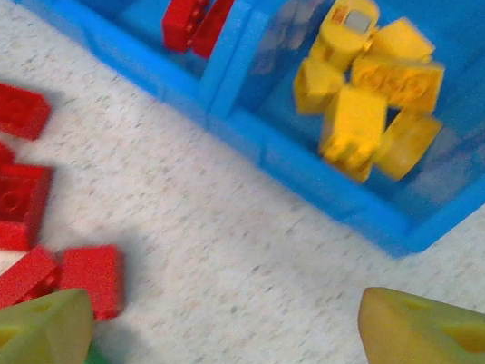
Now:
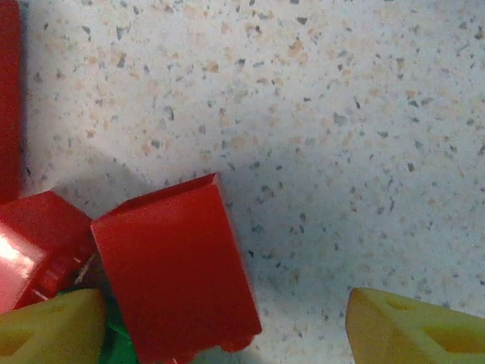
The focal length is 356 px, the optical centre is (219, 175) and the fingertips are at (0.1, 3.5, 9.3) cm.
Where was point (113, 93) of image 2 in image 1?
[86, 204]
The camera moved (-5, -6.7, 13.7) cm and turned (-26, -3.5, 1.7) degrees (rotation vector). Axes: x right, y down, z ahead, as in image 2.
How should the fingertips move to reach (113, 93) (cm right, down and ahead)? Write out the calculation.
In image 1: (86, 204)
Lens distortion: small
Corrected for the turn = (86, 204) rotated by (26, 3.5, -1.7) degrees = (101, 41)
Disparity in y = 41 - 93 = -52 px
Pixels from centre = 41 - 175 = -134 px
Depth = (focal length · move down - pixels from centre · move ahead) / disparity = (356 · (-6.7) - (-134) · 13.7) / (-52) = (-2385.2 - (-1835.8)) / (-52) = -549.4 / (-52) = 10.6 cm
Right of the camera = (x - centre x) · depth / focal length = (113 - 219) · 10.6 / 356 = -3.2 cm
Down from the camera = (y - centre y) · depth / focal length = (93 - 175) · 10.6 / 356 = -2.4 cm
Offset = (right, down, depth) - fingertips = (-3.2, -2.4, 10.6) - (0.1, 3.5, 9.3) = (-3.3, -5.9, 1.3) cm
Between the fingers? no
